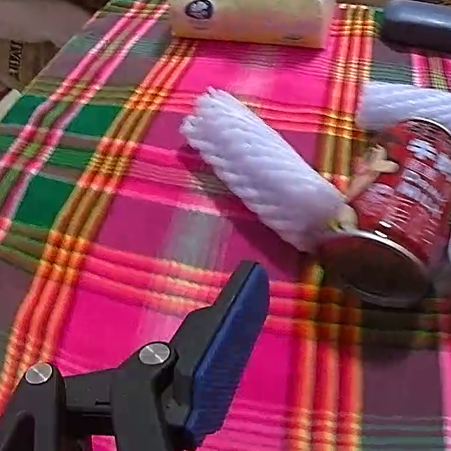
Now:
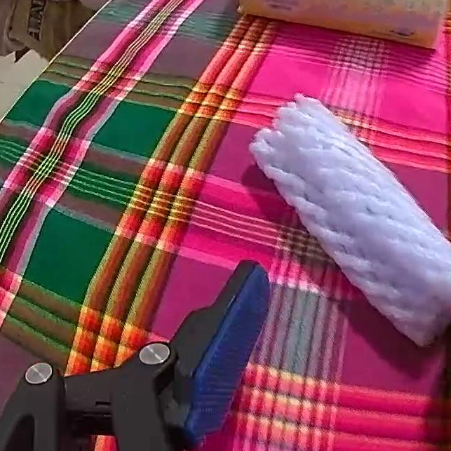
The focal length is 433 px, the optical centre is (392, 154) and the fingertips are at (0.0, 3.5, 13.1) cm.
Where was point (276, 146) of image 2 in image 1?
[196, 125]
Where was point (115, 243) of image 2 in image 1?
[76, 191]
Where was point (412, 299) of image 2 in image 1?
[288, 214]
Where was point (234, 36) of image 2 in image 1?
[168, 53]
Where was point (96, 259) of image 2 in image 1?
[62, 201]
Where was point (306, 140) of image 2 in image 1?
[214, 116]
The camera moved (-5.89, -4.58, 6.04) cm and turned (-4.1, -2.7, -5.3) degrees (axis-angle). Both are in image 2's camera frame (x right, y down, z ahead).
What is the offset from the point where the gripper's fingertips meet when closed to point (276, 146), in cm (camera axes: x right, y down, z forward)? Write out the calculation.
In image 1: (196, 125)
Lens distortion: too large to triangulate
Depth by eye ≈ 17.6 cm
Right of the camera = (x − centre x) × depth / focal length = (276 − 392) × 17.6 / 433 = -4.7 cm
Down from the camera = (y − centre y) × depth / focal length = (146 − 154) × 17.6 / 433 = -0.3 cm
Offset = (right, down, depth) − fingertips = (-4.7, -0.3, 17.6) − (0.0, 3.5, 13.1) = (-4.7, -3.8, 4.5) cm
Would the fingertips close on that exact spot? no
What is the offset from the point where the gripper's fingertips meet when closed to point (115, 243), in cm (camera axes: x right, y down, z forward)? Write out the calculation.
In image 1: (76, 191)
Lens distortion: too large to triangulate
Depth by eye ≈ 14.8 cm
Right of the camera ≈ -11.3 cm
Down from the camera ≈ 3.6 cm
Offset = (right, down, depth) − fingertips = (-11.3, 3.6, 14.8) − (0.0, 3.5, 13.1) = (-11.3, 0.1, 1.7) cm
Would the fingertips close on that exact spot? no
